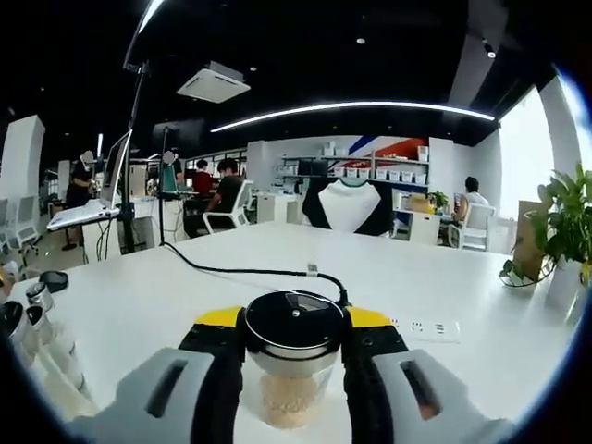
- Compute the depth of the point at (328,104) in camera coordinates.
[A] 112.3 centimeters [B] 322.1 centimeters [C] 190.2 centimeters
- B
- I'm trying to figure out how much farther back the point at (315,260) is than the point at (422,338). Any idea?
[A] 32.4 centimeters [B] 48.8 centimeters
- A
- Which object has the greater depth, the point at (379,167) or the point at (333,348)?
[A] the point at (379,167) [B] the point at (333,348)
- A
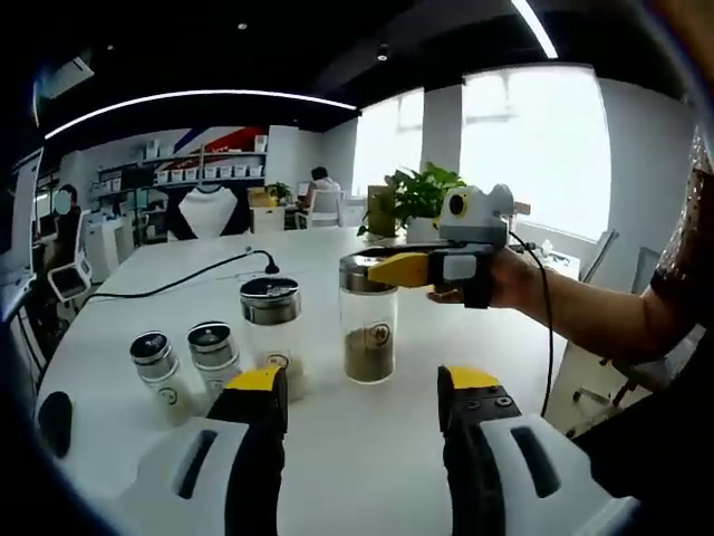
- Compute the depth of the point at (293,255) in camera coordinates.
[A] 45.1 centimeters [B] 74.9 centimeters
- B
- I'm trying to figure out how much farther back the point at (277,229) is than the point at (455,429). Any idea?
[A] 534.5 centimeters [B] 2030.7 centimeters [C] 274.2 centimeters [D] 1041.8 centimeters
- C
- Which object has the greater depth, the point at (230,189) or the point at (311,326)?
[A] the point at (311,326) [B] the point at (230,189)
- B
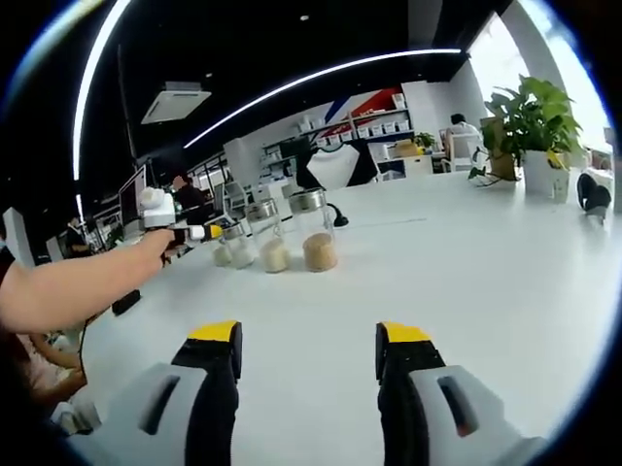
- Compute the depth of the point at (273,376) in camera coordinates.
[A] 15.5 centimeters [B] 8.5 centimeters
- A
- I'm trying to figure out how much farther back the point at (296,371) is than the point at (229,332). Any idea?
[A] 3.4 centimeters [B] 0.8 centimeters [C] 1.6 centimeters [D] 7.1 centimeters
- D
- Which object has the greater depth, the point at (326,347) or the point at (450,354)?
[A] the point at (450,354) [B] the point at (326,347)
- B
